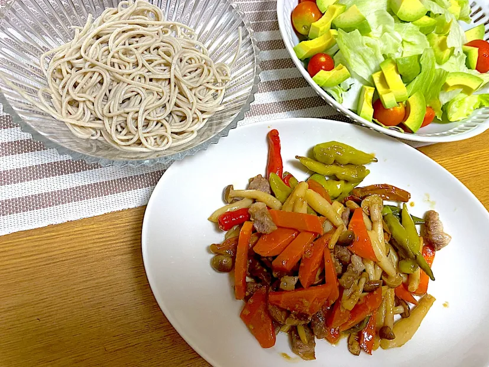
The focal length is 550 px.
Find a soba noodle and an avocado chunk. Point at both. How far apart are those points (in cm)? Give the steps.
Soba noodle: at (133, 80), depth ≈ 39.9 cm
Avocado chunk: at (394, 79), depth ≈ 42.8 cm
Gap in the image plane ≈ 19.4 cm
Depth gap = 42.8 - 39.9 = 2.9 cm
Total distance = √(gap in the image plane² + depth gap²) = √(19.4² + 2.9²) = 19.6 cm
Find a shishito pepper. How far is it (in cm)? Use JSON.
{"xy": [336, 169], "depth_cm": 41.9}
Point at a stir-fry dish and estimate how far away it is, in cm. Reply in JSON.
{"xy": [327, 254], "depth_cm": 38.4}
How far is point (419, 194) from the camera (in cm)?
44.1
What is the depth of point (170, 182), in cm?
38.5
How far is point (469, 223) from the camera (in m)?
0.431
